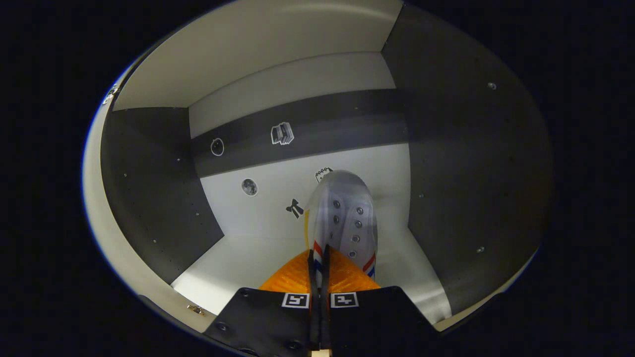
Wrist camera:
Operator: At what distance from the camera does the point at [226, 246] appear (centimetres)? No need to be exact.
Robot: About 33 centimetres.
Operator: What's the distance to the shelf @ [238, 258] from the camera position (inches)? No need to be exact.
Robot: Depth: 11 inches.
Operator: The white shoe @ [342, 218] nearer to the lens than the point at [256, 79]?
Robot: Yes.
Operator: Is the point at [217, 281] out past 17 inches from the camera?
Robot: No.
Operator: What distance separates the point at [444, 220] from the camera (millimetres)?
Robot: The camera is 154 millimetres from the point at [444, 220].
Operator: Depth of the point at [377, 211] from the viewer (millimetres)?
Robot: Approximately 299 millimetres.
